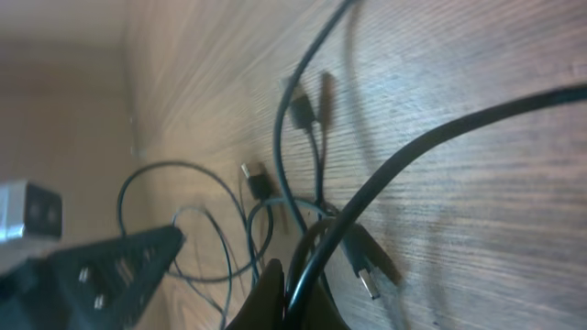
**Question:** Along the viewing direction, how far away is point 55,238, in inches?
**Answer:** About 8.8 in.

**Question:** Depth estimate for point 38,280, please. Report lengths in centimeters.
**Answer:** Point 38,280 sits about 18.0 cm away.

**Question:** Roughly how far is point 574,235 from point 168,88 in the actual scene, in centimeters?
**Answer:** They're about 44.0 cm apart.

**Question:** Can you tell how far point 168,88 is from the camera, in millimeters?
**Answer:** 420 mm from the camera.

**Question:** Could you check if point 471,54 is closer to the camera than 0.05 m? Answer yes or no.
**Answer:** no

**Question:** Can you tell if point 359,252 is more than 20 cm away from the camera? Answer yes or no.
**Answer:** no

